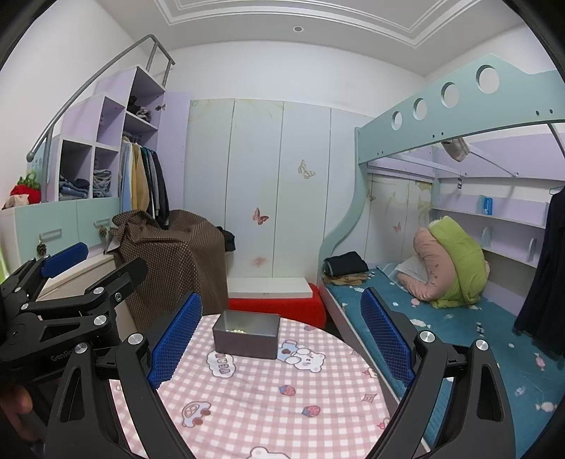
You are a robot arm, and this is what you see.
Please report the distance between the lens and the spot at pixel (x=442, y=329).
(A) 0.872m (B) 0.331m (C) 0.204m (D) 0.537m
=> A
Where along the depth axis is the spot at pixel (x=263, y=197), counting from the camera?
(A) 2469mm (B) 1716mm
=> B
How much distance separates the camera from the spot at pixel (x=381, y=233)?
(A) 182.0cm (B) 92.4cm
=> A
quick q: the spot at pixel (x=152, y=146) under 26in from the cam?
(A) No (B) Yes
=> A
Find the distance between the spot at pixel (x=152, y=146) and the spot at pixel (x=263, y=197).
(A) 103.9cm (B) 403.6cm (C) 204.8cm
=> A
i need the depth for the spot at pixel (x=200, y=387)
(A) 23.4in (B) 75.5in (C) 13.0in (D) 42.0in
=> C
